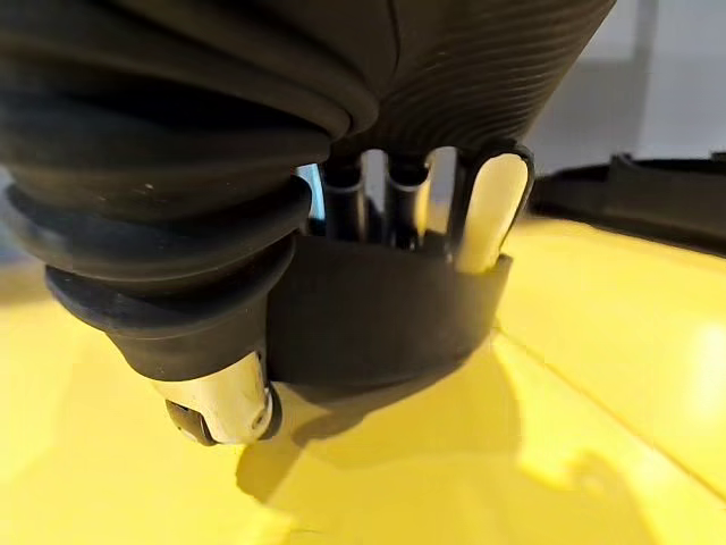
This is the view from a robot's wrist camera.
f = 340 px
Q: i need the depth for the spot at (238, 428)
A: 9.2 centimeters
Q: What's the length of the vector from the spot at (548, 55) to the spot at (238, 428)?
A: 11.1 centimeters
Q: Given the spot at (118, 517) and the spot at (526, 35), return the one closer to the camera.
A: The spot at (526, 35)
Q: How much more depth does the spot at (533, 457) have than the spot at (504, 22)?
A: 5.1 centimeters
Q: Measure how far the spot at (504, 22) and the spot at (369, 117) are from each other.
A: 2.9 centimeters
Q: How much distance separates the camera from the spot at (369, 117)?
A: 6.6 centimeters
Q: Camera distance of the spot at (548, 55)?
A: 6.9 centimeters
